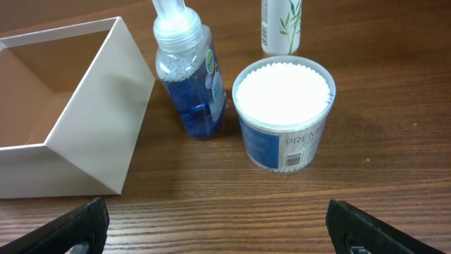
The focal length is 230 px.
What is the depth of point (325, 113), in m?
0.165
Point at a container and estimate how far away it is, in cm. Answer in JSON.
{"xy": [280, 144], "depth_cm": 18.2}
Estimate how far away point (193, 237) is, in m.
0.206
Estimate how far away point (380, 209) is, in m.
0.191
